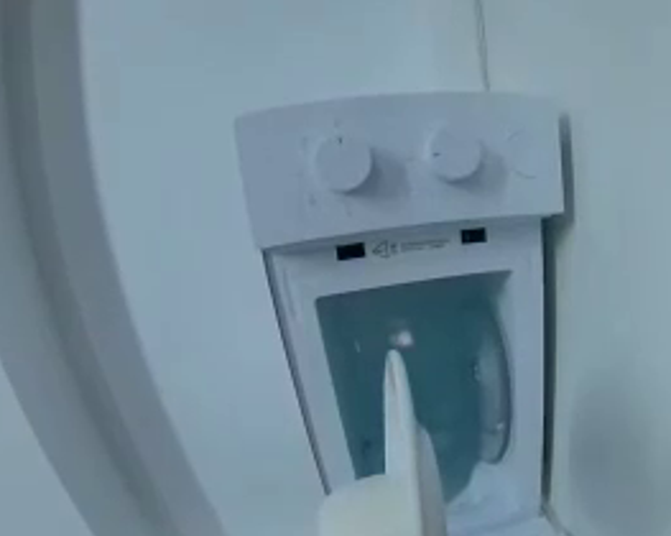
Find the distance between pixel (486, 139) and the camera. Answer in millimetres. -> ~278 mm
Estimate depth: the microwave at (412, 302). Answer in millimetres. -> ~355 mm
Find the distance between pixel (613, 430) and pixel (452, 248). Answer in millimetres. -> ~209 mm
